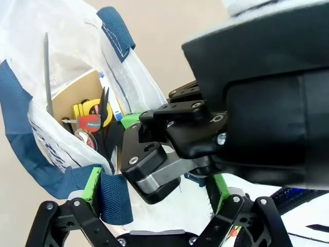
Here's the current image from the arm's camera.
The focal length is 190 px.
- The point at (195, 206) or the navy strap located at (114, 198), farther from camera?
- The point at (195, 206)
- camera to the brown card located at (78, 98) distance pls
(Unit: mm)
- 356 mm
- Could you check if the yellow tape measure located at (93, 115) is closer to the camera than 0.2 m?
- No
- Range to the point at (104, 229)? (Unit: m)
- 0.077 m
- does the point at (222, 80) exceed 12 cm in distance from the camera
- No
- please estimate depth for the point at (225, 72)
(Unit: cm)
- 6.2 cm
